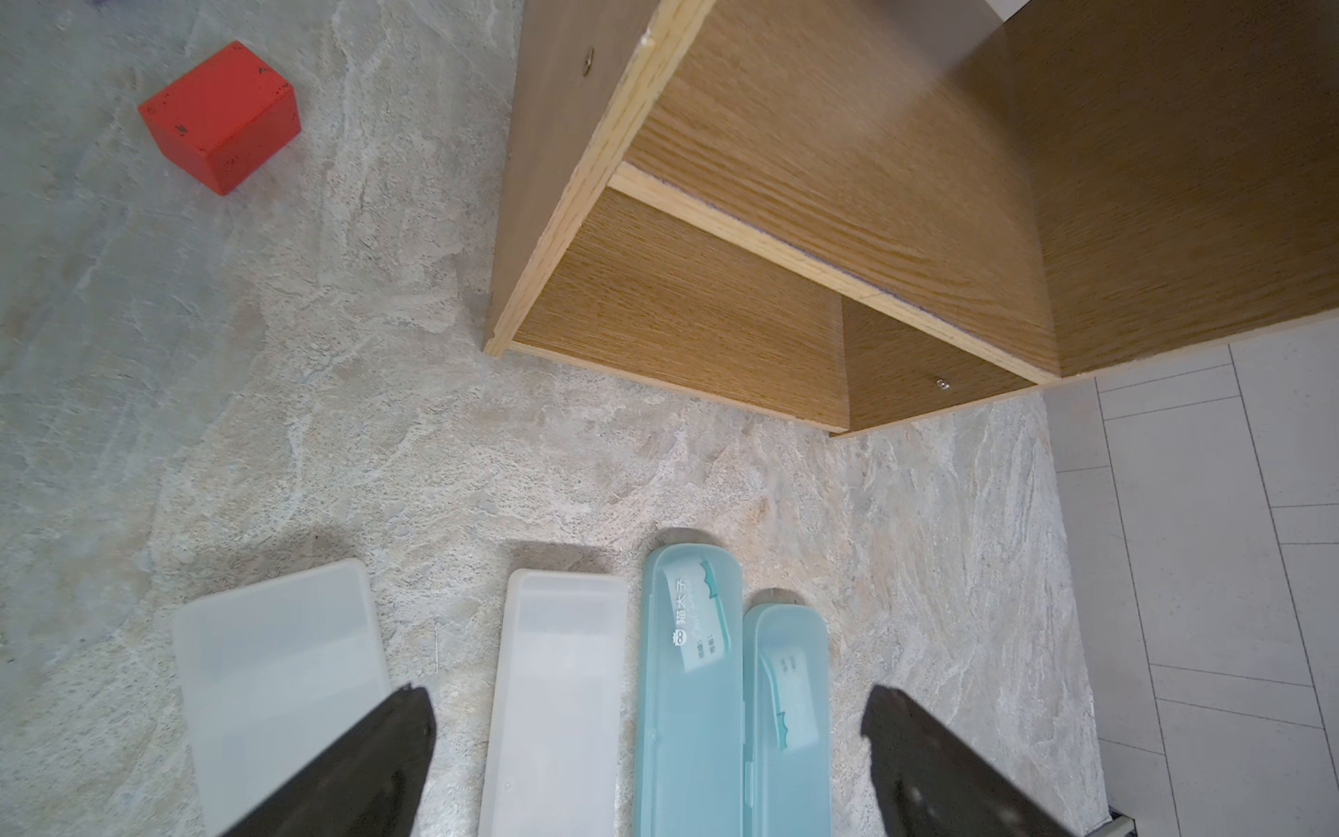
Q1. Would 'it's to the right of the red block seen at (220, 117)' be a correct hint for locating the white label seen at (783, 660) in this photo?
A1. yes

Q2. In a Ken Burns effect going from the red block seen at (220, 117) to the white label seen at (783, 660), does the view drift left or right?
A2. right

